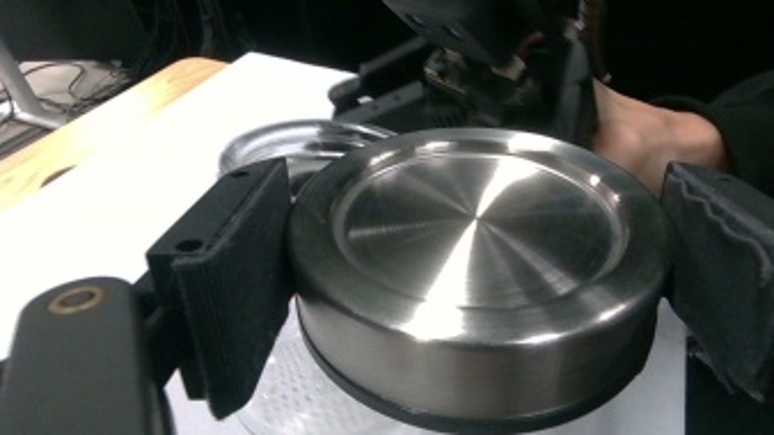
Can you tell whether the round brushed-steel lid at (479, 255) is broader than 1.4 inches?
yes
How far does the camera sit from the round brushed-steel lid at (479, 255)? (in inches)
around 3.9 inches
